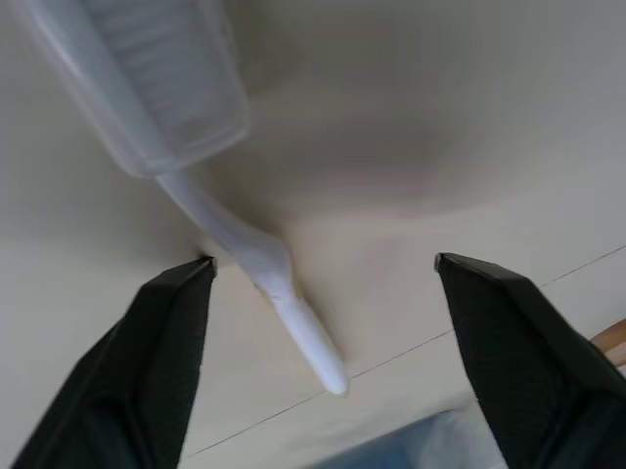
please estimate depth for the point at (297,158)
Reply in plain English.
In camera coordinates, the point at (297,158) has a depth of 3.5 inches.
please estimate depth for the point at (521,336)
Reply in plain English.
In camera coordinates, the point at (521,336) has a depth of 2.6 inches.
please estimate depth for the toothbrush at pixel (248,253)
Reply in plain English.
In camera coordinates, the toothbrush at pixel (248,253) has a depth of 3.6 inches.
please estimate depth for the point at (211,120)
Reply in plain English.
In camera coordinates, the point at (211,120) has a depth of 2.7 inches.
please estimate depth for the point at (335,307)
Reply in plain English.
In camera coordinates, the point at (335,307) has a depth of 5.6 inches.
please estimate depth for the point at (410,157)
Reply in plain English.
In camera coordinates, the point at (410,157) has a depth of 4.0 inches.
Estimate the true distance between the point at (171,228) and the toothbrush at pixel (248,253). Reply in plain English.
Between the point at (171,228) and the toothbrush at pixel (248,253), the distance is 0.7 inches.
